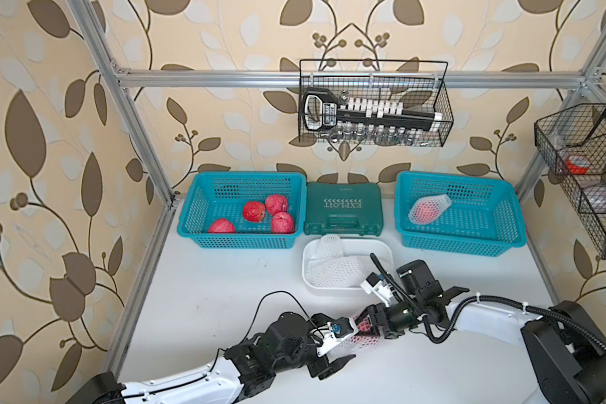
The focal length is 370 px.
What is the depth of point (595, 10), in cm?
82.6
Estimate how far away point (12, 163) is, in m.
0.658
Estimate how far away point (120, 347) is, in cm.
95.3
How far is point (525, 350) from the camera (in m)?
0.496
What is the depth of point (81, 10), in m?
0.806
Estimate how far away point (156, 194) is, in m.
1.223
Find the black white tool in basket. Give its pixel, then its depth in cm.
(353, 117), 84.8 cm
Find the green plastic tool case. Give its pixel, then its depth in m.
(331, 208), 1.140 m
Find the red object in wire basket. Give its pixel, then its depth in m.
(578, 165), 0.822 m
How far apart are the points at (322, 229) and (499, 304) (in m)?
0.594
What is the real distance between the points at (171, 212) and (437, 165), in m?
0.881
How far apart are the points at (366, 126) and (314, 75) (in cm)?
18.8
